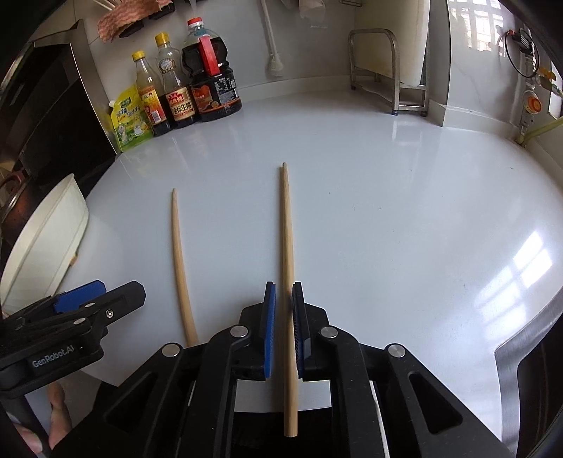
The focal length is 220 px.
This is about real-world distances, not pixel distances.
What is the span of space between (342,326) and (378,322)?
23mm

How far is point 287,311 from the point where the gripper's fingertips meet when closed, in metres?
0.008

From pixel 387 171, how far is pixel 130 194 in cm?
36.0

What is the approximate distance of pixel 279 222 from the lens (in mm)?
180

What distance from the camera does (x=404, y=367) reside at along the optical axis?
2.15 inches

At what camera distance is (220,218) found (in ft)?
0.644

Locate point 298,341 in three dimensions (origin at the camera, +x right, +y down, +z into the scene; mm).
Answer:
(6, 38, 76)

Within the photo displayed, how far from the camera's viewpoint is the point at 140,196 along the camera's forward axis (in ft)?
0.852

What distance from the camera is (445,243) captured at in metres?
0.140

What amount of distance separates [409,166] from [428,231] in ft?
0.320

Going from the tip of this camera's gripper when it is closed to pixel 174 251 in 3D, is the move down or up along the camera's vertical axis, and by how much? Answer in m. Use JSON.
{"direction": "up", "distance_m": 0.027}

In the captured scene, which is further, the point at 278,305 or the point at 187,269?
the point at 187,269

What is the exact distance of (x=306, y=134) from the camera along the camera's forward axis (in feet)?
0.915

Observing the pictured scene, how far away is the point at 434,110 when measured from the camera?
26.9cm

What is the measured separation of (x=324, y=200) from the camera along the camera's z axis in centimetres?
18.8

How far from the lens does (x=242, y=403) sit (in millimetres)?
98

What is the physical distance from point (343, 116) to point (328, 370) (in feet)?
1.198

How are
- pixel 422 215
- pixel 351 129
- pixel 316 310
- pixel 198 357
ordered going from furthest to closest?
pixel 351 129, pixel 422 215, pixel 316 310, pixel 198 357

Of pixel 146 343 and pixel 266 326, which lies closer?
pixel 266 326

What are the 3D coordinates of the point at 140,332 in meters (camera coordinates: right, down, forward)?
(-0.112, 0.072, 0.133)

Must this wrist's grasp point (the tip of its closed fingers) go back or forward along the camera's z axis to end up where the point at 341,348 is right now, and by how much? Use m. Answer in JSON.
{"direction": "back", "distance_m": 0.062}

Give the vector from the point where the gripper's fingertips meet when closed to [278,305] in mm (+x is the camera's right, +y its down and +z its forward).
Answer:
(-3, 5, 5)

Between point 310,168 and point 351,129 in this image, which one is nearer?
point 310,168

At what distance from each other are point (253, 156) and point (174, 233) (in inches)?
5.43

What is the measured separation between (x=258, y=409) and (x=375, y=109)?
1.491 ft

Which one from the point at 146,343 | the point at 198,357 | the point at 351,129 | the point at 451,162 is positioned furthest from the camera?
the point at 351,129

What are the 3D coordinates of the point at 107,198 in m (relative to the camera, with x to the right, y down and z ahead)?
(-0.318, -0.077, 0.294)
